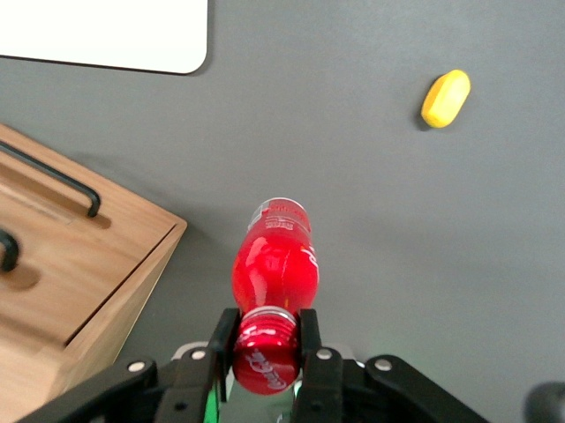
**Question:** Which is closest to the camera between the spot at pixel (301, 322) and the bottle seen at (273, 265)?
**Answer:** The spot at pixel (301, 322) is nearer.

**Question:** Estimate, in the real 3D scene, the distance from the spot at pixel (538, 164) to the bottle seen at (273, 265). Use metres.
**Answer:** About 0.576 metres.

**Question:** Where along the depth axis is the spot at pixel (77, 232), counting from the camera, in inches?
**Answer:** It's about 15.0 inches away.

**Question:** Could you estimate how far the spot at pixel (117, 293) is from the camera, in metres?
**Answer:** 0.334 metres from the camera.

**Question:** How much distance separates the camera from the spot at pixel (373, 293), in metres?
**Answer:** Depth: 0.621 metres.

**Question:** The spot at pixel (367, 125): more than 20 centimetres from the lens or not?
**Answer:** yes

